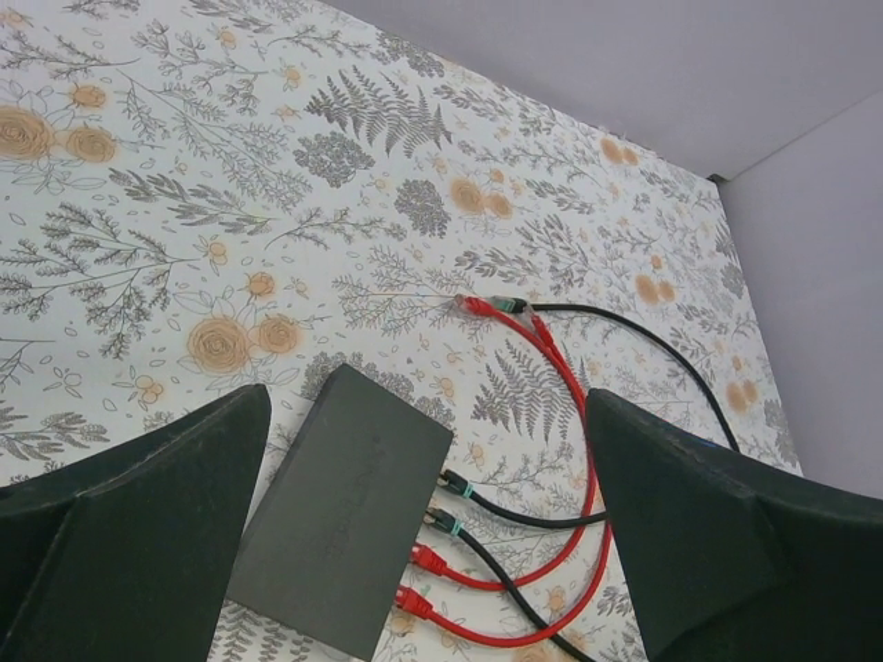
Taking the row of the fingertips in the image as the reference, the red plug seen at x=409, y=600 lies below it.
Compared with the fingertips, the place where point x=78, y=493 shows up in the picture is lower.
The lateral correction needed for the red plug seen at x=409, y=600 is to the left.
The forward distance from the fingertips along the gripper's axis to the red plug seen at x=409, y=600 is 1.0 centimetres.
